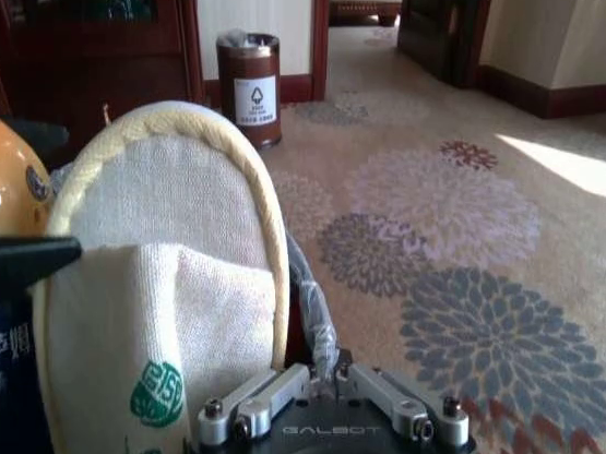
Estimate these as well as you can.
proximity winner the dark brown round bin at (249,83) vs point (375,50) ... The dark brown round bin at (249,83).
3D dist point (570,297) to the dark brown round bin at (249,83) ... 97.2 centimeters.
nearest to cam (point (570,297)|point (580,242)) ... Point (570,297).
